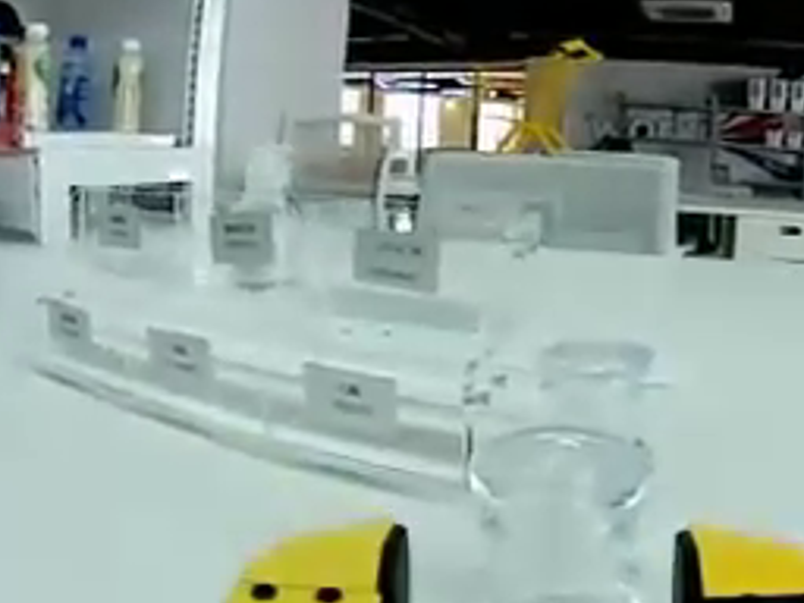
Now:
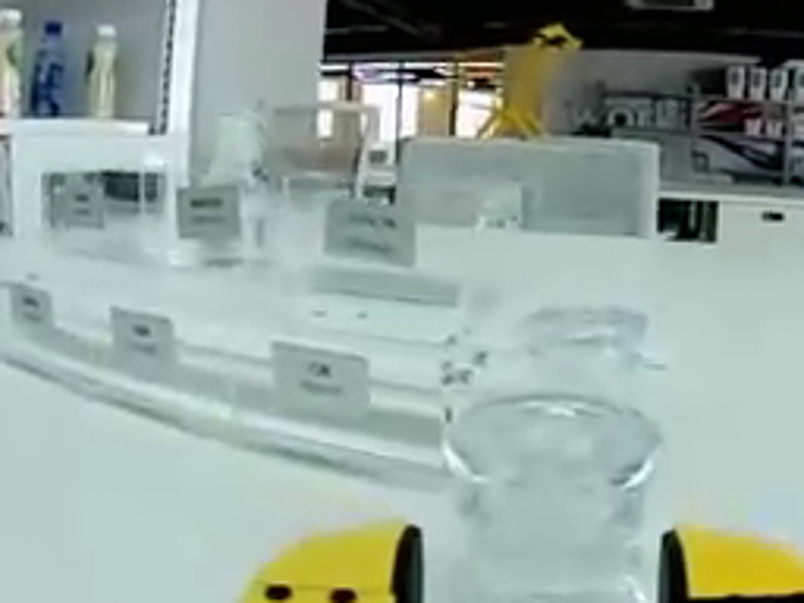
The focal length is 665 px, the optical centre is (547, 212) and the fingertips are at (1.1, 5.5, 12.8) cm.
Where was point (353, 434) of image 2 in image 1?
[381, 451]
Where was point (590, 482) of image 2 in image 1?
[593, 503]
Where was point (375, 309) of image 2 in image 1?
[399, 328]
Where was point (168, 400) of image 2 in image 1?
[199, 413]
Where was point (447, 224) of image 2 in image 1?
[469, 238]
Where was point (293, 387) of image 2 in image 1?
[325, 406]
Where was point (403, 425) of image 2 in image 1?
[428, 442]
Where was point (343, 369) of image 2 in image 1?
[372, 389]
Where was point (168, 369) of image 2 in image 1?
[203, 384]
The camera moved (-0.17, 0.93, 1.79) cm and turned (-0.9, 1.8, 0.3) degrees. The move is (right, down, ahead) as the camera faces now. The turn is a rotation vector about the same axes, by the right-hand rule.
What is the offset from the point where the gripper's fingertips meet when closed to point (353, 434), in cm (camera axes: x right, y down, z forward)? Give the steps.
In image 1: (381, 451)
Lens distortion: too large to triangulate
Estimated depth ≈ 27.8 cm
Right of the camera ≈ -8.8 cm
Down from the camera ≈ 10.0 cm
Offset = (right, down, depth) − fingertips = (-8.8, 10.0, 27.8) − (1.1, 5.5, 12.8) = (-9.9, 4.5, 15.0) cm
Between the fingers? no
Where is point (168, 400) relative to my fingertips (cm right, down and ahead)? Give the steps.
In image 1: (199, 413)
Lens distortion: too large to triangulate
Estimated depth ≈ 29.2 cm
Right of the camera ≈ -19.6 cm
Down from the camera ≈ 9.7 cm
Offset = (right, down, depth) − fingertips = (-19.6, 9.7, 29.2) − (1.1, 5.5, 12.8) = (-20.7, 4.2, 16.4) cm
Between the fingers? no
